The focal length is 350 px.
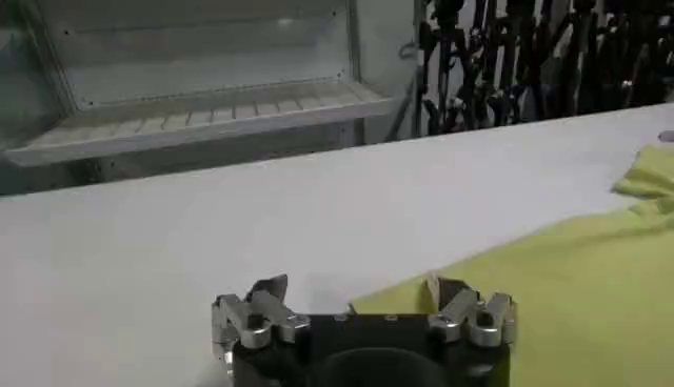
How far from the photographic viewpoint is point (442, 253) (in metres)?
0.28

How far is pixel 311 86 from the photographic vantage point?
1.12 metres

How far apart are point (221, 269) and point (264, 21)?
1.04 m

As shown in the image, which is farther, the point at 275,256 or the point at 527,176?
the point at 527,176

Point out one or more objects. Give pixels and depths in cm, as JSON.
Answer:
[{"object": "T-shirt", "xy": [558, 284], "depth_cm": 24.3}]

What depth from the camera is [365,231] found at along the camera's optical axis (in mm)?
305

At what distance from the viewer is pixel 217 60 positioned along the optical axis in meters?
1.11

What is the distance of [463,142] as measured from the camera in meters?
0.47

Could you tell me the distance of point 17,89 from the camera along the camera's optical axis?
2.774ft

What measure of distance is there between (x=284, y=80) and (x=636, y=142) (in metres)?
0.99

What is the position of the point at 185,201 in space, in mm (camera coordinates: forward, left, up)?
(371, 163, -4)

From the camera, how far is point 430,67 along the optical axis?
114.4 centimetres

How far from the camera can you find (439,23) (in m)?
1.06

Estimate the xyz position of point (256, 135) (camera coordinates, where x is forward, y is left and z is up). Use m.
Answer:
(1.216, 0.286, 0.220)

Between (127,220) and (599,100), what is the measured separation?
144.0 centimetres

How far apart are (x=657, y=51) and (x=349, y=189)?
57.13 inches

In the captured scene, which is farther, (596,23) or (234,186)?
(596,23)

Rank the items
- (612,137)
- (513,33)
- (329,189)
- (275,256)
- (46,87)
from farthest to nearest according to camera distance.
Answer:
(513,33), (46,87), (612,137), (329,189), (275,256)
